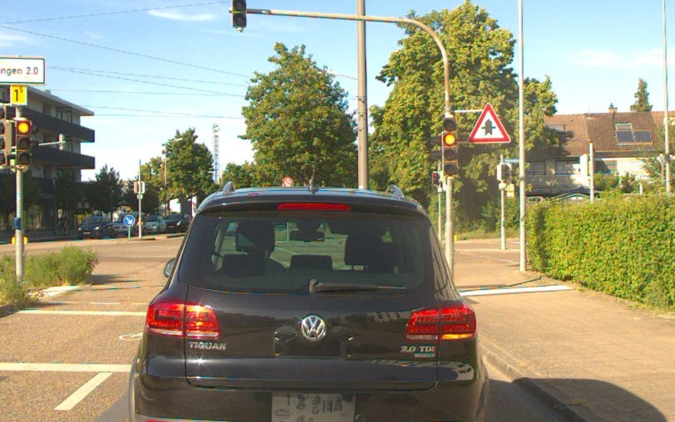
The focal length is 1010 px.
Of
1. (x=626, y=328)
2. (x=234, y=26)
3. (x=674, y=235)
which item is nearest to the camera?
(x=626, y=328)

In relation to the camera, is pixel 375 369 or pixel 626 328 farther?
pixel 626 328

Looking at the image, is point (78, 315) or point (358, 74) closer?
point (78, 315)

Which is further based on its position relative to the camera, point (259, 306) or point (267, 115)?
point (267, 115)

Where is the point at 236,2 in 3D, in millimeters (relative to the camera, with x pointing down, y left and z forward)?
(-3777, 1931, 19257)

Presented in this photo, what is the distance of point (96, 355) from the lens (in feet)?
36.5

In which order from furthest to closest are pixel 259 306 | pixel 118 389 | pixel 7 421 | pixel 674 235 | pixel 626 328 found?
pixel 674 235
pixel 626 328
pixel 118 389
pixel 7 421
pixel 259 306

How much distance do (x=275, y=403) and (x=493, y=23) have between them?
48594mm

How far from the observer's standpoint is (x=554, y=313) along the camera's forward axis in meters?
14.6

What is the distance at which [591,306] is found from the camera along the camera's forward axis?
611 inches

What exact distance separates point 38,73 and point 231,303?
1581 cm

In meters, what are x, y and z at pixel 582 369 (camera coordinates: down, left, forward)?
(1.41, -2.29, 9.50)

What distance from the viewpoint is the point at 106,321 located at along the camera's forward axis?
14.3 meters

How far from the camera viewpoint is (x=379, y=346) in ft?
15.3

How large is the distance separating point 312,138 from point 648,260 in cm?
5490

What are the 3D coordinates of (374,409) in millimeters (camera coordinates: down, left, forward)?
(894, -175, 4799)

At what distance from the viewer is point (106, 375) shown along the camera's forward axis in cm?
959

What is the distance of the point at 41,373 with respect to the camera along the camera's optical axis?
9.68 metres

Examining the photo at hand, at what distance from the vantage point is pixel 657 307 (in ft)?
48.6

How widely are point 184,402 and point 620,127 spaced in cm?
7400

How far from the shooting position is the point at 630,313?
1422 cm

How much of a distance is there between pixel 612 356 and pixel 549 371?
49.9 inches

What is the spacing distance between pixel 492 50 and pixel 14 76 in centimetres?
3390
